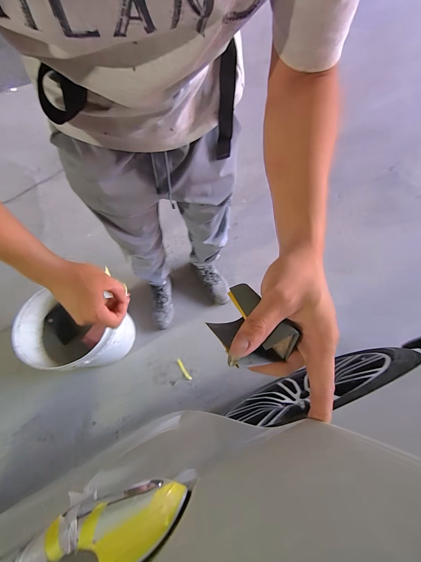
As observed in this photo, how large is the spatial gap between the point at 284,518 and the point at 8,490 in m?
1.06

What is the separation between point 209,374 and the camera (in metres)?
1.08

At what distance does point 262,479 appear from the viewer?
47.0 centimetres

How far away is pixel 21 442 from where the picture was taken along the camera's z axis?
3.350 ft

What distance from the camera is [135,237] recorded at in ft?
2.39

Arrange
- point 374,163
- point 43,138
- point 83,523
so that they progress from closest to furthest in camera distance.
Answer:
point 83,523, point 374,163, point 43,138

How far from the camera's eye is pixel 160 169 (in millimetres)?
499

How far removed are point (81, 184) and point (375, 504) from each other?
731 mm

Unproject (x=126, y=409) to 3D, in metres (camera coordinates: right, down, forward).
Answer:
(-0.347, 0.528, 1.043)

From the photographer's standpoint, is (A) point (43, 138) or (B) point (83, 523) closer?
(B) point (83, 523)

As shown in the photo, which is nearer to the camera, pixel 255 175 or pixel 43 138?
pixel 255 175

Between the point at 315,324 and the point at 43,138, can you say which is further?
the point at 43,138

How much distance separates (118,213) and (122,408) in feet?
2.77

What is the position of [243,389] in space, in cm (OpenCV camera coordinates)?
(13.9, 45.0, 105.1)

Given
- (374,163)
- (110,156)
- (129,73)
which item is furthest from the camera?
(374,163)

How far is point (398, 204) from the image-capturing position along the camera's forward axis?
1.36m

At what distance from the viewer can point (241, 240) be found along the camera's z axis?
1.25 m

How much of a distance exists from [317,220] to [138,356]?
104.4cm

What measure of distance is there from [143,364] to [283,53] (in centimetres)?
109.3

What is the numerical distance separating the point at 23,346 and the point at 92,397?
41.1 centimetres

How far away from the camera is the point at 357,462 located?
1.253 ft

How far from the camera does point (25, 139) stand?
164.2cm

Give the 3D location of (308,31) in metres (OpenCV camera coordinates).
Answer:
(0.093, -0.238, 0.242)
